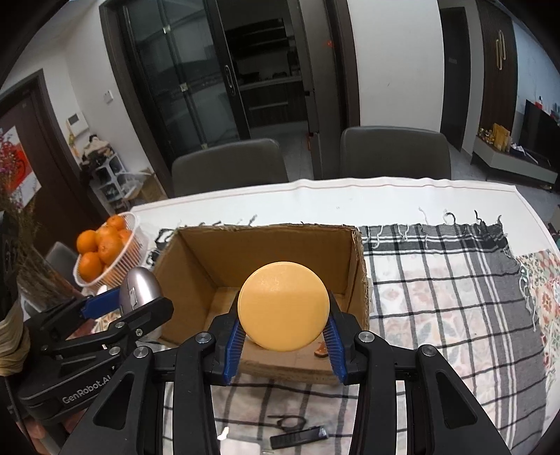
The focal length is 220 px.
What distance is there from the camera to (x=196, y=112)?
123.0 cm

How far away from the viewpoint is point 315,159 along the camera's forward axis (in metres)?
1.609

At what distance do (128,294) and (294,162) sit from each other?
2.158m

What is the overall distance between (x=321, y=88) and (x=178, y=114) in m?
1.019

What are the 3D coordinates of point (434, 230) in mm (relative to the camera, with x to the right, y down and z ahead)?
(317, -23, 373)

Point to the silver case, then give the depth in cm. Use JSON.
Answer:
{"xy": [138, 289], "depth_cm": 13.5}

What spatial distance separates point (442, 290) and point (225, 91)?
1.488m

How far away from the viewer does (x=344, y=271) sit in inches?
10.63

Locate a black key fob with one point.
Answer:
(299, 436)

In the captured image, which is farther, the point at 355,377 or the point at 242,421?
the point at 242,421

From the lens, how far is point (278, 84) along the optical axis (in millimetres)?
2469

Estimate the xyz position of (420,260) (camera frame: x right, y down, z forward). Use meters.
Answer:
(0.249, 0.036, 0.335)

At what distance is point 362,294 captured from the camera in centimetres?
17.1

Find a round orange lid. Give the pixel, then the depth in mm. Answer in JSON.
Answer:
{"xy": [284, 306], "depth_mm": 88}

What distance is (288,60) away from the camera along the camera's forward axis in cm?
240.5

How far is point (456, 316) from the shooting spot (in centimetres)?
25.0

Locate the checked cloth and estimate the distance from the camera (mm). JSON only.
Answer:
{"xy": [438, 280], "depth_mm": 301}

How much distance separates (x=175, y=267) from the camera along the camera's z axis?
0.263 meters

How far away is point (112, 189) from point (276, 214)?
170.7 cm

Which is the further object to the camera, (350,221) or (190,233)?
(350,221)

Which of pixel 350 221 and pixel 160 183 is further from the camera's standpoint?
pixel 160 183
